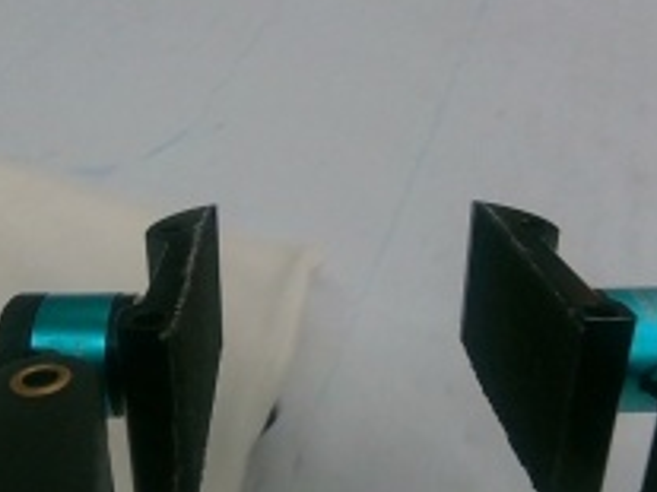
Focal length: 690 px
distance from camera to the point at x=274, y=249:
19 cm
farthest of the point at x=572, y=334 and the point at x=299, y=39:
The point at x=299, y=39
distance between the point at x=271, y=26 and the point at x=572, y=334:
20 cm
